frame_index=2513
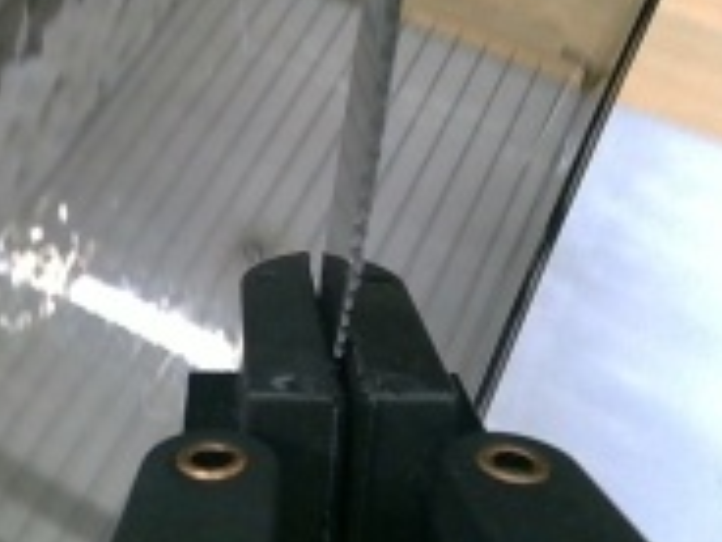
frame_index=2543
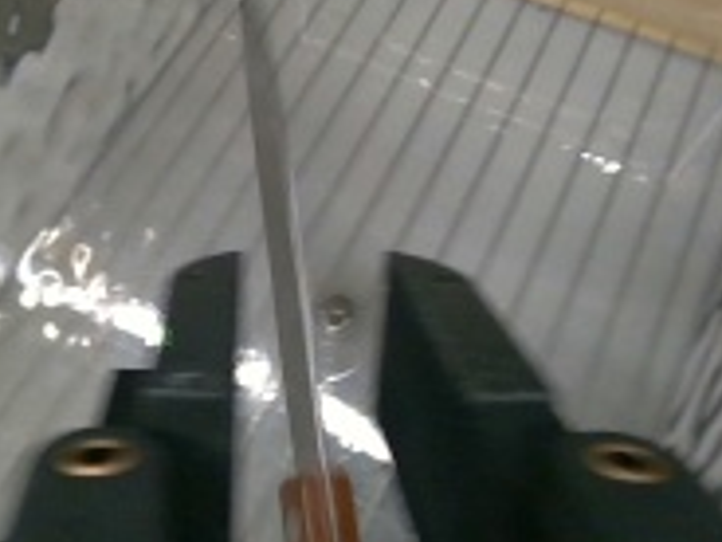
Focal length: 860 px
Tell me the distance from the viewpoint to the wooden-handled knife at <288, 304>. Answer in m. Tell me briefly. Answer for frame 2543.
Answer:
Looks like 0.200m.
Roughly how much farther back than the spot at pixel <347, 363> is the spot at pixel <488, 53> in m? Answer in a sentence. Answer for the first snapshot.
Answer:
Depth difference is 0.234m.
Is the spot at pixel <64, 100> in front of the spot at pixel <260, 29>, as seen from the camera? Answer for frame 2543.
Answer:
yes
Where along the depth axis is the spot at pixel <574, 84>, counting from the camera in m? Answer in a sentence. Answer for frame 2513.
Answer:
Its depth is about 0.317m.
